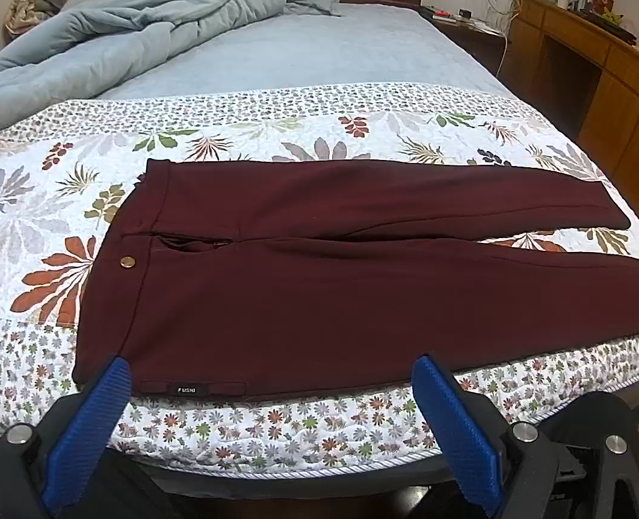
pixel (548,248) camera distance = 459 mm
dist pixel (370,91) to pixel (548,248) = 526 mm
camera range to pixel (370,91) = 773 mm
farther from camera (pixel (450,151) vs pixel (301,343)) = pixel (450,151)
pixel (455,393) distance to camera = 97 mm
